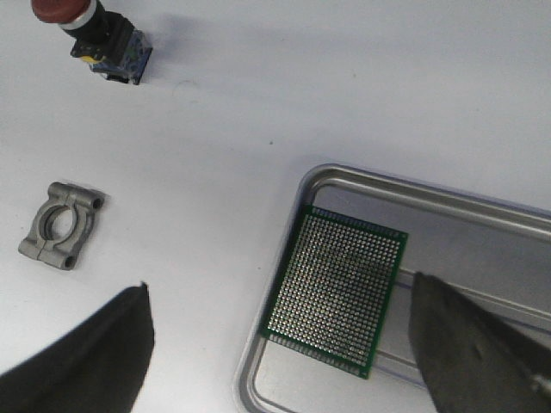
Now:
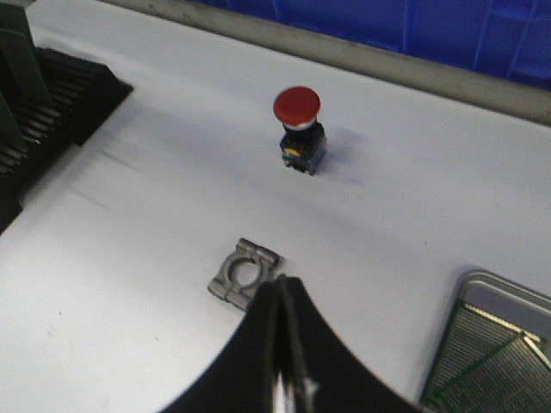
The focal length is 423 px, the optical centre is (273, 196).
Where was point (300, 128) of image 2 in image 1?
[76, 25]
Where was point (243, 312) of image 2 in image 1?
[67, 270]
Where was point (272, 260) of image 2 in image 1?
[89, 202]
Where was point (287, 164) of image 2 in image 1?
[106, 77]
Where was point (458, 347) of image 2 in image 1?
[306, 262]
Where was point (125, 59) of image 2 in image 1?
out of view
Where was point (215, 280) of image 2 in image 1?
[26, 241]
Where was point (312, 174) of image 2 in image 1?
[136, 83]
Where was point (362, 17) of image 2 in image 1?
out of view
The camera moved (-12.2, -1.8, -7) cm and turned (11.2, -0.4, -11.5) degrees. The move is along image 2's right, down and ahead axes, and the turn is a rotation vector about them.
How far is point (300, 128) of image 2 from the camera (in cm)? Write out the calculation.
Same point in image 1: (76, 25)
Lens distortion: small
With the camera's turn undone = (76, 25) rotated by (-11.2, 0.4, 11.5) degrees = (120, 83)
Disparity in x = 120 − 300 = -180 px
Pixels from centre = 120 − 273 = -153 px
Depth = (focal length × move right − pixels from centre × move ahead) / disparity = (423 × (-12.2) − (-153) × (-7)) / (-180) = (-5160.6 − 1071) / (-180) = -6231.6 / (-180) = 34.6 cm
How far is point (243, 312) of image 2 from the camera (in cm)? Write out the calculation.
Same point in image 1: (67, 270)
Lens distortion: small
With the camera's turn undone = (67, 270) rotated by (-11.2, 0.4, 11.5) degrees = (42, 313)
Disparity in x = 42 − 243 = -201 px
Pixels from centre = 42 − 273 = -231 px
Depth = (focal length × move right − pixels from centre × move ahead) / disparity = (423 × (-12.2) − (-231) × (-7)) / (-201) = (-5160.6 − 1617) / (-201) = -6777.6 / (-201) = 33.7 cm
